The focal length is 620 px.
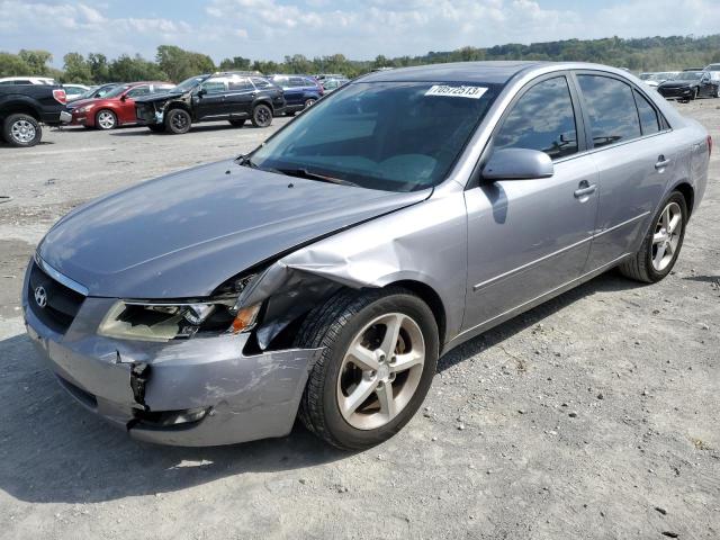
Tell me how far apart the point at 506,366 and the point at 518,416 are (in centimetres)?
53

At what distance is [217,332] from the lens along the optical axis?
2377 mm

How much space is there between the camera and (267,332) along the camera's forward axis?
8.04ft

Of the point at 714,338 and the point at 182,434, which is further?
the point at 714,338

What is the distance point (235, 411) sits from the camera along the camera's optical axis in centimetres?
242

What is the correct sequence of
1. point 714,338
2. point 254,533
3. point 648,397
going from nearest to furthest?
1. point 254,533
2. point 648,397
3. point 714,338

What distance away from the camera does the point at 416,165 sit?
3.18 metres

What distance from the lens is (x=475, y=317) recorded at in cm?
326

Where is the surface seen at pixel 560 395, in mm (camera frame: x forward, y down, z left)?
(3322, 669, -1072)

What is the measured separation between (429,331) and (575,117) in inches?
71.7

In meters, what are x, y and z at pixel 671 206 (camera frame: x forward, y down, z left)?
(4.84, -0.49, -2.42)

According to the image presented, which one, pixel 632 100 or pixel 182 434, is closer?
pixel 182 434

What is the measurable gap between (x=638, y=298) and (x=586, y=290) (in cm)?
37

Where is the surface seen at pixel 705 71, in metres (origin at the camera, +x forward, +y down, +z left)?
(31.09, -9.92, -17.28)

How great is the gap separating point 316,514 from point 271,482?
0.29 metres

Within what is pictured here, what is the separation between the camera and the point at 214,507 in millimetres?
2473

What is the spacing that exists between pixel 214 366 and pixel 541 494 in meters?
1.43

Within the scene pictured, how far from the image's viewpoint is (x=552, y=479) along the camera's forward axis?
104 inches

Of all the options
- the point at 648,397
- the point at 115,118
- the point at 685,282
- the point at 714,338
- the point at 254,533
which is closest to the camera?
the point at 254,533

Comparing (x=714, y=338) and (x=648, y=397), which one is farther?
(x=714, y=338)

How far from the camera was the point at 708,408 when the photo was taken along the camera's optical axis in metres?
3.19

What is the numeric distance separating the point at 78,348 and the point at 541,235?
94.1 inches

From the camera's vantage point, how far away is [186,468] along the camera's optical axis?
2707mm
